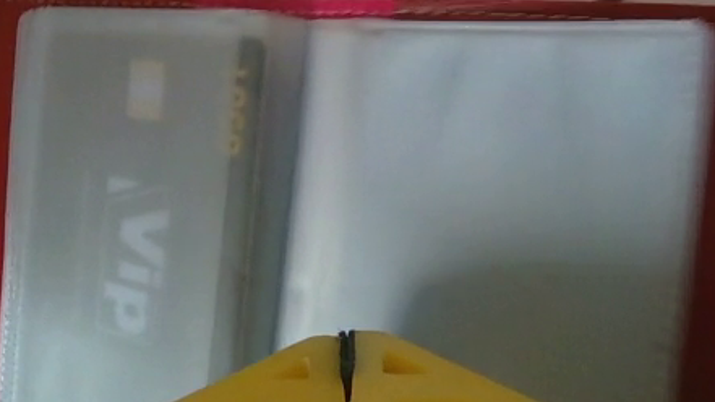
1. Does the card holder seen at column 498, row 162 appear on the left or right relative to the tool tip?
Right
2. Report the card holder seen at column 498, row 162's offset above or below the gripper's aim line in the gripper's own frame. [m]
Up: 0.026 m
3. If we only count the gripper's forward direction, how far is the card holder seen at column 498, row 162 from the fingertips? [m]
0.016 m
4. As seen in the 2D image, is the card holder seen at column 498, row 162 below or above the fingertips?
Above
